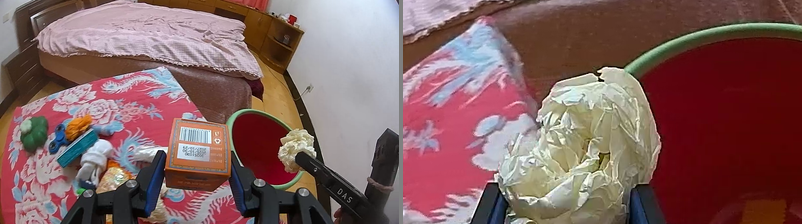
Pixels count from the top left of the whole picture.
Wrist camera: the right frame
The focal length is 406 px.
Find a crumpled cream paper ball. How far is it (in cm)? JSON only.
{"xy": [582, 173], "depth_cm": 11.5}
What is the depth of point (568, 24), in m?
0.75
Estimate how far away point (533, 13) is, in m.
0.77
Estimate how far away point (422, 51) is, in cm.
98.8
